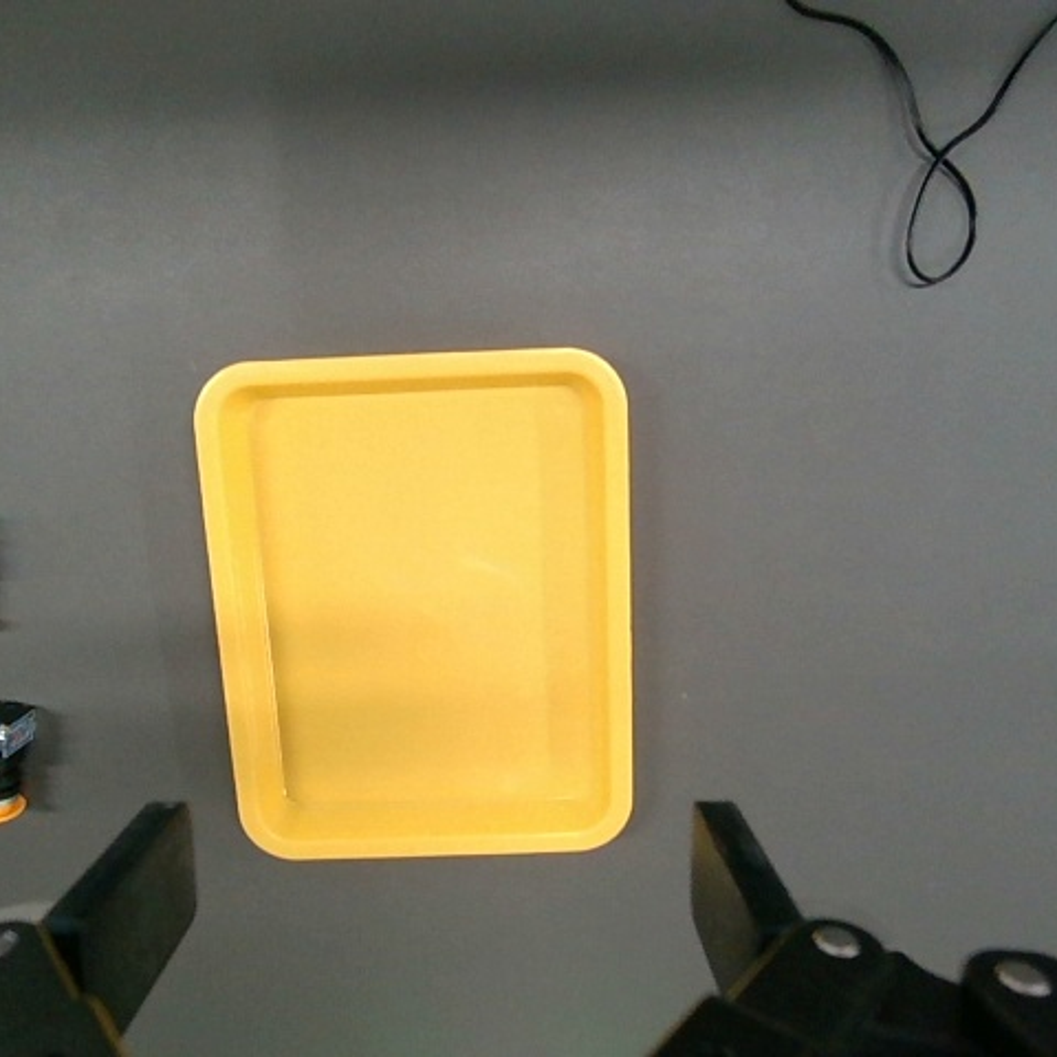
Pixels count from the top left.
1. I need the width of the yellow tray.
Looks like 26.5 cm.
